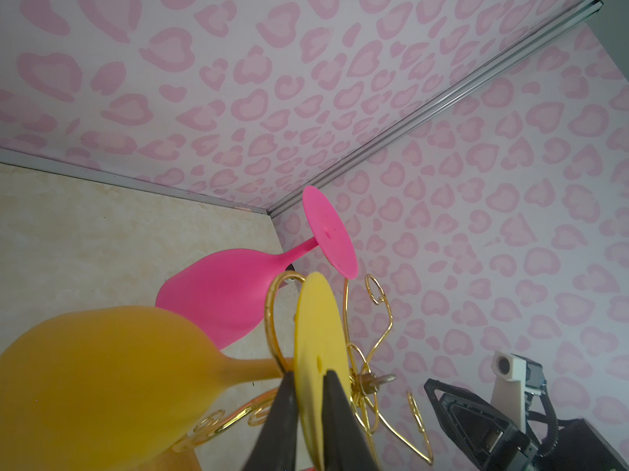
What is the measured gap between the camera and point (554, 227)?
2.145 feet

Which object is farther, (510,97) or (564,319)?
(510,97)

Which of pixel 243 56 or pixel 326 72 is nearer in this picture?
pixel 243 56

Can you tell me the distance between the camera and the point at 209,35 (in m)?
0.346

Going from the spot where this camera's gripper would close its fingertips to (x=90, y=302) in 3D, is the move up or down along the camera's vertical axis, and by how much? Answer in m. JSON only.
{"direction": "down", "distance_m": 0.033}

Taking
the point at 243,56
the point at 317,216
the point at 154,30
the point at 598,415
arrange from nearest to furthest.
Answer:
the point at 317,216 < the point at 154,30 < the point at 243,56 < the point at 598,415

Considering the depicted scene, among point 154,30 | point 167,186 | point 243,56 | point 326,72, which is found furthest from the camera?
point 167,186

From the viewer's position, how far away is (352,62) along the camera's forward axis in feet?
1.642

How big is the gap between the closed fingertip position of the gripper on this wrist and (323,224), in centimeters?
12.0

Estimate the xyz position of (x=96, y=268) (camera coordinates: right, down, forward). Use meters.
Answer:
(-0.311, 0.044, 0.369)

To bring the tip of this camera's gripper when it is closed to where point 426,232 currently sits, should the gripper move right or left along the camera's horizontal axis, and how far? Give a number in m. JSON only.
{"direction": "right", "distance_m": 0.323}

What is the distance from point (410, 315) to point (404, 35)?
0.642 m

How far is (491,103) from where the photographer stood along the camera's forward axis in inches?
27.76

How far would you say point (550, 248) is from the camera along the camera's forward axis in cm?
65.5

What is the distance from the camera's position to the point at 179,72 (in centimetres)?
37.0

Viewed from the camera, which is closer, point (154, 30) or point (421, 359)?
point (154, 30)

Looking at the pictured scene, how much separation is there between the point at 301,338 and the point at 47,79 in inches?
17.01

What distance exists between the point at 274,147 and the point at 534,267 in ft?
2.289

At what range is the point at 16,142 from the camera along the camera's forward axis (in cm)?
35.2

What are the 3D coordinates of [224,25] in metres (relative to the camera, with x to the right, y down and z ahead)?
(-0.119, -0.258, 0.344)

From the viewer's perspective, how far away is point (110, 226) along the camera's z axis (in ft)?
1.351

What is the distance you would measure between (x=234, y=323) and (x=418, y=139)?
740mm

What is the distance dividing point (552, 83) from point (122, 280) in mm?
1001

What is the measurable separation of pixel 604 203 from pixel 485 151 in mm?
271

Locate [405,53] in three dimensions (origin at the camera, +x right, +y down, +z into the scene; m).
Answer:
(0.184, -0.346, 0.539)

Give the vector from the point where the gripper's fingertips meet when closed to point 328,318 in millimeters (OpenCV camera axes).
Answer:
(9, -15, 27)

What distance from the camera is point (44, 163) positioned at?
1.236 feet
